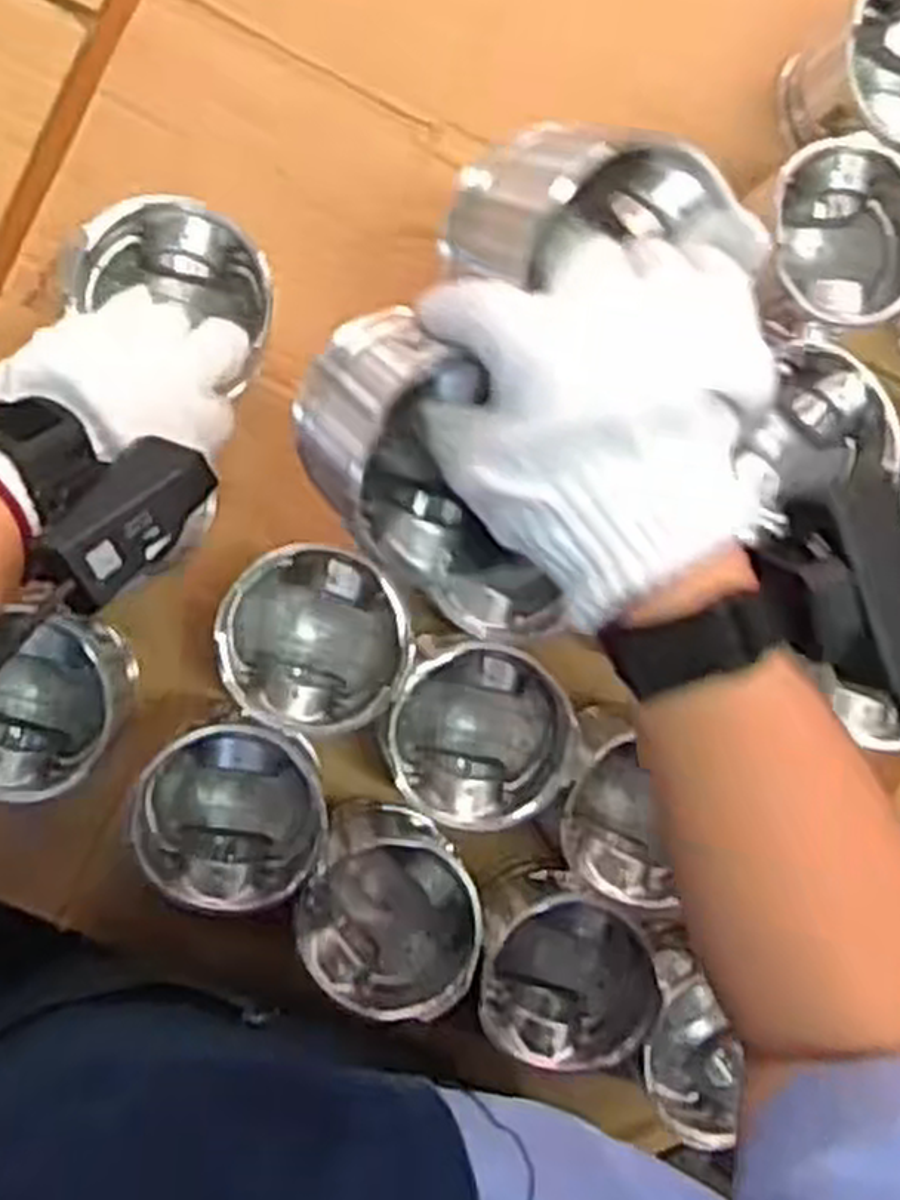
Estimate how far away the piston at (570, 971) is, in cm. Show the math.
Endpoints: (563, 871), (563, 1074)
True size: about 10.3 cm
Size in pixels = 1074 - 871 = 203 px
Focal length: about 1170 px
Distance = focal length * true size / size in pixels = 1170 * 10.3 / 203 = 59.4 cm
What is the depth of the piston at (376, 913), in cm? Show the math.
Endpoints: (387, 803), (387, 1024)
True size: about 10.9 cm
Size in pixels = 1024 - 803 = 221 px
Distance = focal length * true size / size in pixels = 1170 * 10.9 / 221 = 57.7 cm
